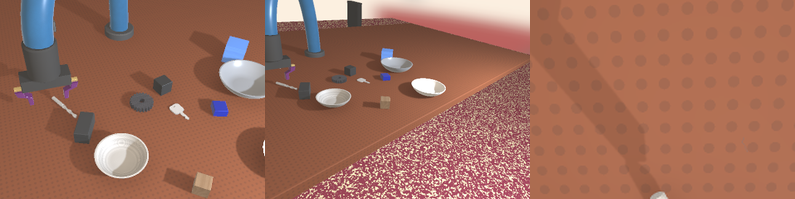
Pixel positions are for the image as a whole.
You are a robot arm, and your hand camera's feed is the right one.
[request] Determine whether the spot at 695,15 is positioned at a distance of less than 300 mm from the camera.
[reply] Yes
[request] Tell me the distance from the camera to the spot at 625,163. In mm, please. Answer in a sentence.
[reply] Its depth is about 142 mm.
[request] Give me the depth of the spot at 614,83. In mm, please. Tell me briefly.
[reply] Around 136 mm.
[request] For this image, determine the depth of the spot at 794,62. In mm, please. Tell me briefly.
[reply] 135 mm.
